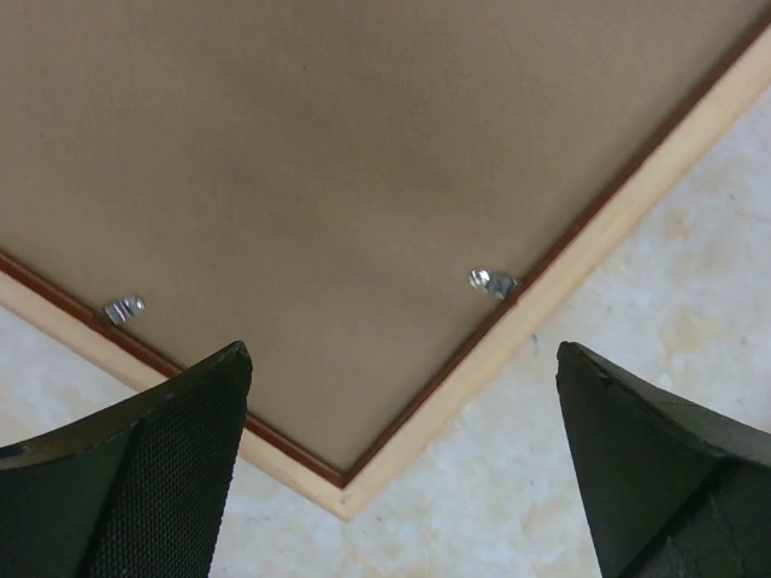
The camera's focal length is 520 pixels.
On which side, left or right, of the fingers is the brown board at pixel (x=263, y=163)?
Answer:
left
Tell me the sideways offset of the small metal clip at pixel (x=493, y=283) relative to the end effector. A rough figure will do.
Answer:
4 cm to the right
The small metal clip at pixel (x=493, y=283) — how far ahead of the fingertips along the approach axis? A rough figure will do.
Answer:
5 cm
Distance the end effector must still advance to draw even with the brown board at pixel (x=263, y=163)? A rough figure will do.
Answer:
8 cm
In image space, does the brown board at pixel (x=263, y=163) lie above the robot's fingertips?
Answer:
yes
